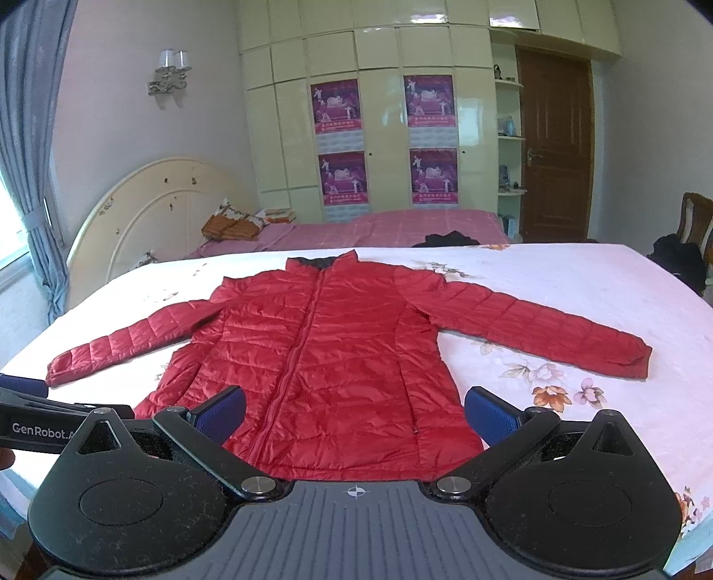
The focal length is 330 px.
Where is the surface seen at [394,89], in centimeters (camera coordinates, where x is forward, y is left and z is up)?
(204.8, -24.4, 165.2)

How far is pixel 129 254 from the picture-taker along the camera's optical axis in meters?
1.258

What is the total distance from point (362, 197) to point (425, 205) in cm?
51.1

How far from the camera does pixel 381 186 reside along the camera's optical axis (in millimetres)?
2461

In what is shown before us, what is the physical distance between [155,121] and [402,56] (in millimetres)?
1759

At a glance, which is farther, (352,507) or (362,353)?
(362,353)

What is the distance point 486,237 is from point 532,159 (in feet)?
5.124

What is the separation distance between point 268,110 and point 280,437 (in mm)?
2635

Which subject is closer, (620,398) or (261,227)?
(620,398)

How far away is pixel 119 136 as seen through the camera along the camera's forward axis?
1.106 meters

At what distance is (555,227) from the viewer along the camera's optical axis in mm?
2716

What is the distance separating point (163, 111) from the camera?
4.475 ft

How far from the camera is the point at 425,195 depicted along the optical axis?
2.452m

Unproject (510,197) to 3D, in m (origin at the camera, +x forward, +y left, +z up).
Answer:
(2.625, -1.337, 1.021)

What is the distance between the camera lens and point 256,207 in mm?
2555

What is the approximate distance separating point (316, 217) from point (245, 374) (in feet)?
7.772

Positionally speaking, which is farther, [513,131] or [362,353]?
[513,131]

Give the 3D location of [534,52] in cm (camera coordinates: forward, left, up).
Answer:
(191.6, -151.3, 226.1)

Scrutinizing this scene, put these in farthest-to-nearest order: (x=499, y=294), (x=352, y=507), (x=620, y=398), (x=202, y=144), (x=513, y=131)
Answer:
(x=513, y=131)
(x=202, y=144)
(x=499, y=294)
(x=620, y=398)
(x=352, y=507)

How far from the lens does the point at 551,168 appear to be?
2464mm

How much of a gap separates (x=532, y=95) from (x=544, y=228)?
1.275m

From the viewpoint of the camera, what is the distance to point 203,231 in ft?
5.999

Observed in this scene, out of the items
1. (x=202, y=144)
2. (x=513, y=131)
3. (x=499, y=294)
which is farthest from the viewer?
(x=513, y=131)
